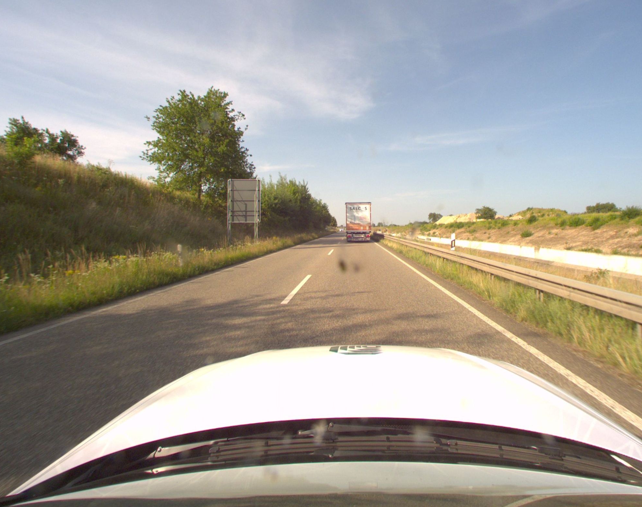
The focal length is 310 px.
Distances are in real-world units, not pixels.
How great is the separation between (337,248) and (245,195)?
7.82m

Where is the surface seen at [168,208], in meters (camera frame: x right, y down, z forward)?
(-9.10, -2.75, 19.78)

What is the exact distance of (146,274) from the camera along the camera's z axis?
9490mm

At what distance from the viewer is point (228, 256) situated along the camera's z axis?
48.7 ft

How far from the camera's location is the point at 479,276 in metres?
7.65

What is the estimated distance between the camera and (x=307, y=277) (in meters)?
10.0

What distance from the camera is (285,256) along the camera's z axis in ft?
59.3

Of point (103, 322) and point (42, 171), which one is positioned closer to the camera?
point (103, 322)

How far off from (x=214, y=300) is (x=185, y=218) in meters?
15.7

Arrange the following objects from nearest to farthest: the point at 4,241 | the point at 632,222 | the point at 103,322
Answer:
the point at 103,322 → the point at 4,241 → the point at 632,222

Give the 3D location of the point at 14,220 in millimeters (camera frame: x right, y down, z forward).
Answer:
(-9579, -1083, 10858)

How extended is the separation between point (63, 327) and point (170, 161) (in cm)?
2266

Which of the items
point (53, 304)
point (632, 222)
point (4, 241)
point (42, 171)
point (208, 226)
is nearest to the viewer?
point (53, 304)

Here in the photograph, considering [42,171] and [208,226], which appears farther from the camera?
[208,226]

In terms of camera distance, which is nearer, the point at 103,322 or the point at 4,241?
the point at 103,322

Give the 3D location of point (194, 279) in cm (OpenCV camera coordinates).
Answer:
(-396, 78, 1054)

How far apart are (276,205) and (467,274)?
4250 centimetres

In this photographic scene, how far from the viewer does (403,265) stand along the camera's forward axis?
12.3 m

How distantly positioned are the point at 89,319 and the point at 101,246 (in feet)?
26.0

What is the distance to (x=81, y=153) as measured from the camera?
1585 inches

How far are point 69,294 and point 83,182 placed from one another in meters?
12.5

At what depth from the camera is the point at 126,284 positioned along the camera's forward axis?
27.3 feet

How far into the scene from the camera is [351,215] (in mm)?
30609
